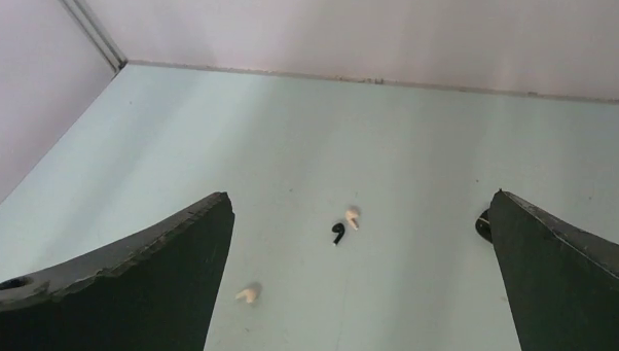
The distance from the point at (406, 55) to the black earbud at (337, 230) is 323 mm.
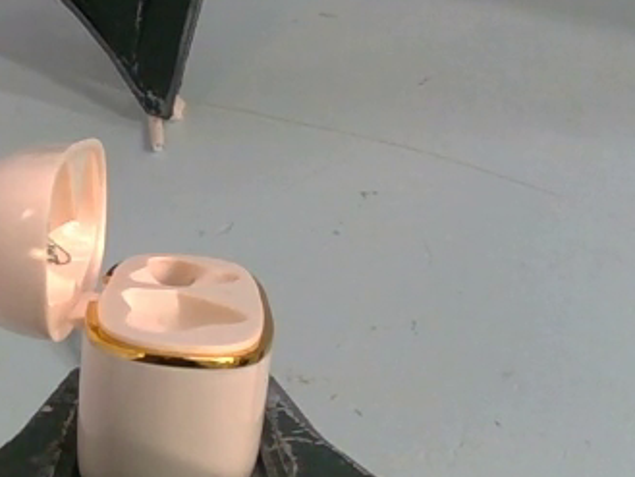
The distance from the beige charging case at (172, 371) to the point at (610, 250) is 361 mm.
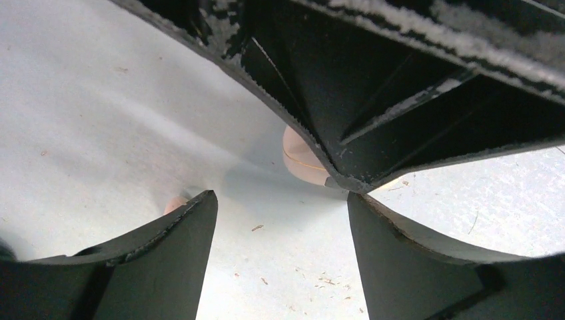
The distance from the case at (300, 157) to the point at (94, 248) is 92 mm.
